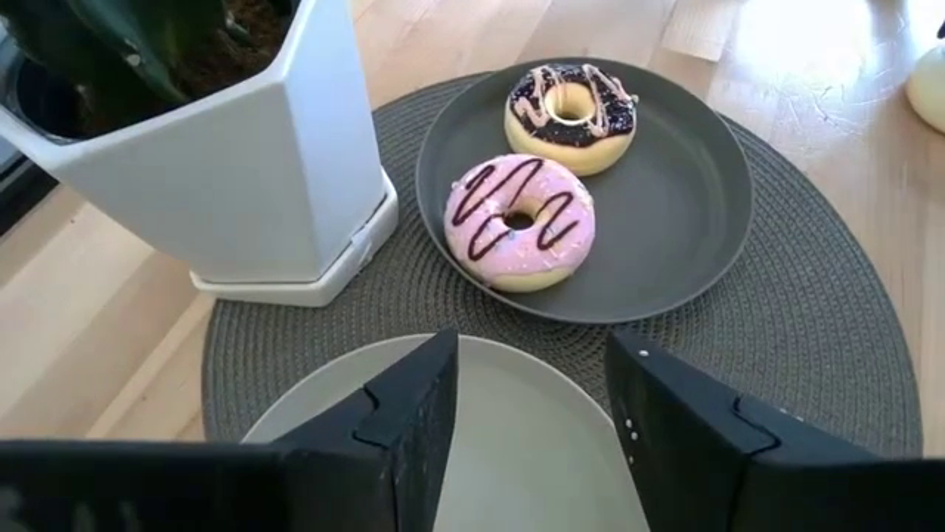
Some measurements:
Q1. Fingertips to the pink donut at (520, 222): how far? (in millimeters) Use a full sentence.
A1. From the fingertips, the distance to the pink donut at (520, 222) comes to 161 millimeters.

